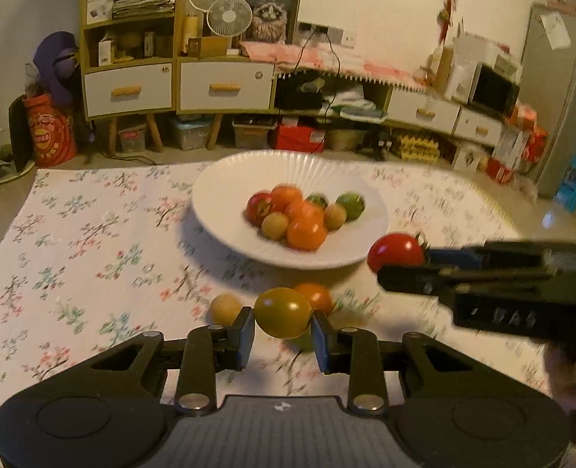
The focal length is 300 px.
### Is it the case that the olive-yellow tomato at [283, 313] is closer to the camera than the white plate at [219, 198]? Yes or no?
yes

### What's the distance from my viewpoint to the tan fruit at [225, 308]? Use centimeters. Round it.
approximately 22 cm

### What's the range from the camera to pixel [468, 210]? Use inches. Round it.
approximately 17 in

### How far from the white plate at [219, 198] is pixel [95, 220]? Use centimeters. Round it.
approximately 15 cm

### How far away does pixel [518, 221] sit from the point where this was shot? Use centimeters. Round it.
approximately 125 cm

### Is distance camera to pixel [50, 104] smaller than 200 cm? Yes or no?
yes

